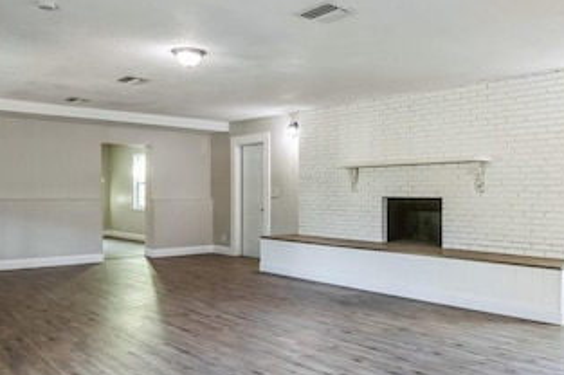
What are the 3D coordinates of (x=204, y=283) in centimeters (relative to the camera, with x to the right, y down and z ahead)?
(-96, 121, 690)

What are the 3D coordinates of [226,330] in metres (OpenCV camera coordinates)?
(-0.46, 1.20, 4.60)

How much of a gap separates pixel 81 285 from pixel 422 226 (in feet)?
14.0

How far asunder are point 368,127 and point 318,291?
2.36m

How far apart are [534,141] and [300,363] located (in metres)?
3.52

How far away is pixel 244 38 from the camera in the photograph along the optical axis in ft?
14.6

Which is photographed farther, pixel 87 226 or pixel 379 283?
pixel 87 226

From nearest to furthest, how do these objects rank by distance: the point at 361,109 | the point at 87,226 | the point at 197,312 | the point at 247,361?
the point at 247,361, the point at 197,312, the point at 361,109, the point at 87,226

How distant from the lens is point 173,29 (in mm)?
4181

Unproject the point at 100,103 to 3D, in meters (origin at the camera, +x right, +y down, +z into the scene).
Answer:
(-2.55, -1.18, 7.80)

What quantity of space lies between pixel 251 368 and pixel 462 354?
4.98 feet

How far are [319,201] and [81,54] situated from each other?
4070 millimetres

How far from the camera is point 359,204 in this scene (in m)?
7.42

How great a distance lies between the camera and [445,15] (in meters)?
3.78

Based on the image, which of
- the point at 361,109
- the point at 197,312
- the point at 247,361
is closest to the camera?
the point at 247,361

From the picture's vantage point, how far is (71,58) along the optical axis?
203 inches

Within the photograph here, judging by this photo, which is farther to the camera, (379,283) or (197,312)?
(379,283)

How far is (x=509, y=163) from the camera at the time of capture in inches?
226

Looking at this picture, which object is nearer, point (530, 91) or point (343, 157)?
point (530, 91)

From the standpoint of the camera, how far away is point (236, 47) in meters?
4.71

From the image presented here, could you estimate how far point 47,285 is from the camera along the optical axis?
6727mm

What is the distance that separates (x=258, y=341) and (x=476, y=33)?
2.92 m

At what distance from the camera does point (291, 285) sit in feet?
22.1
